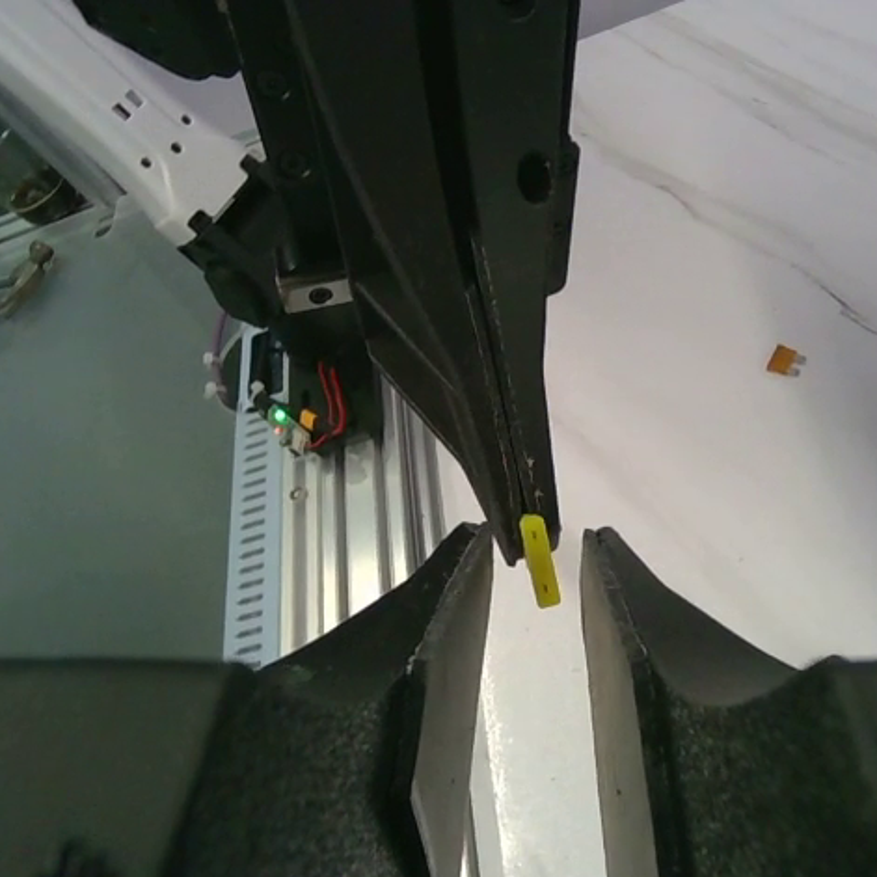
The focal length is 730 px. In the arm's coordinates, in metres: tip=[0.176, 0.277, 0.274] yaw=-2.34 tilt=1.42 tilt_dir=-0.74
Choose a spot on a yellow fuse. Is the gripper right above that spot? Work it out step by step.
Yellow fuse: at (537, 548)
Where the gripper would land: (535, 560)
Error right in the picture: about 0.000 m
Error up in the picture: about 0.003 m
Picture right, in the arm's axes = (cos(yaw), sin(yaw)) = (cos(-2.34), sin(-2.34)) = (-0.696, -0.718)
Picture up, in the arm's axes = (-sin(yaw), cos(yaw)) = (0.718, -0.696)
Move = error right * picture right + error up * picture up = 0.000 * (-0.696, -0.718) + 0.003 * (0.718, -0.696) = (0.002, -0.002) m
Goal = tip + move = (0.176, 0.277) + (0.002, -0.002) = (0.178, 0.275) m
Length of the move = sqrt(0.002^2 + (-0.002)^2) = 0.003 m
Lined up (within 0.02 m)? 0.003 < 0.02, so yes
